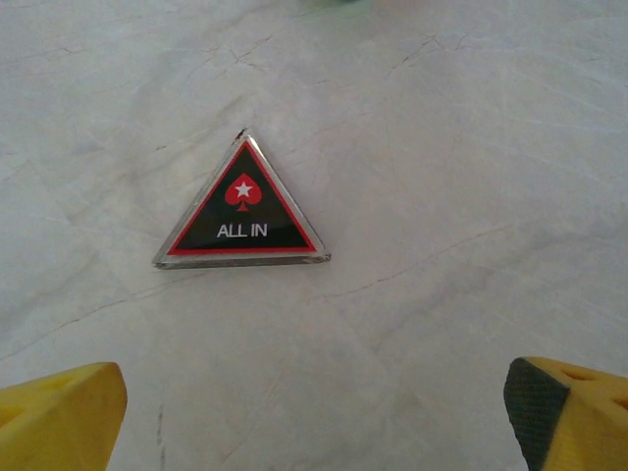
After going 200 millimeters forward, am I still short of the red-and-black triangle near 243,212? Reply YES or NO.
NO.

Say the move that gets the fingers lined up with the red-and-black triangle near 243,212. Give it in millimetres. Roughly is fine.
28 to the left, 13 up

